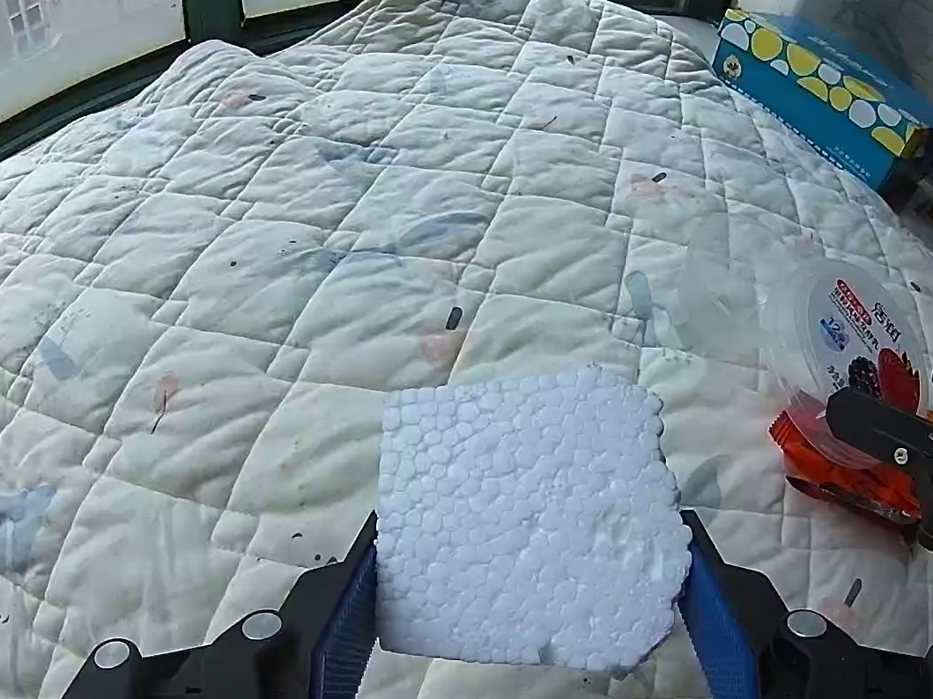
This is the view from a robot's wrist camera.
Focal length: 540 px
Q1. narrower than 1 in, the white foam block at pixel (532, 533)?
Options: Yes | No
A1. No

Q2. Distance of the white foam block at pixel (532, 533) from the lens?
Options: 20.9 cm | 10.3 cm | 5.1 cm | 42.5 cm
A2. 10.3 cm

